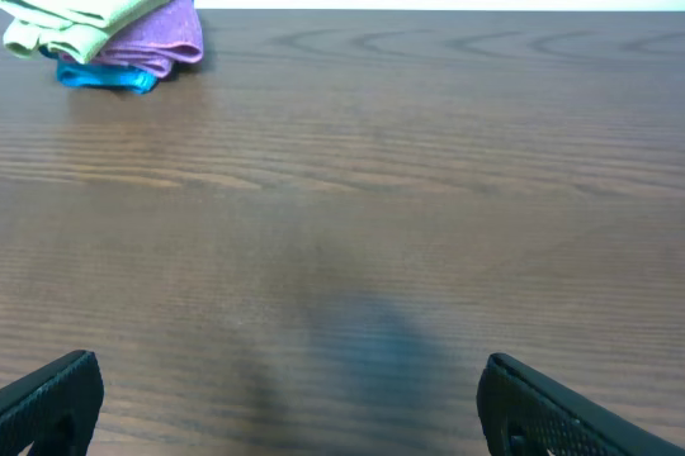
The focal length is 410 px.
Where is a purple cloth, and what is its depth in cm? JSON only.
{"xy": [160, 39], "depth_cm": 38.0}
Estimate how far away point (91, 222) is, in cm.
29.4
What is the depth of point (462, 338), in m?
0.233
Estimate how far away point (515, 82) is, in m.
0.417
